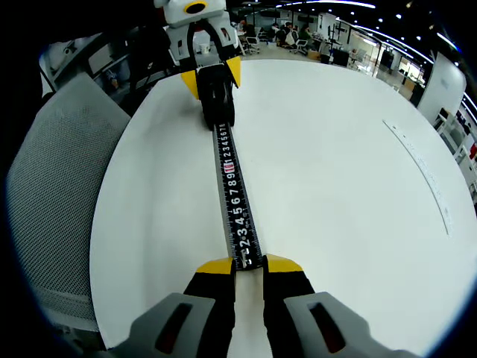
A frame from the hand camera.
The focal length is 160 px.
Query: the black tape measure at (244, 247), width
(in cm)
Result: Probably around 2.4 cm.
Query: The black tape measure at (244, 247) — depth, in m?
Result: Maybe 0.115 m.
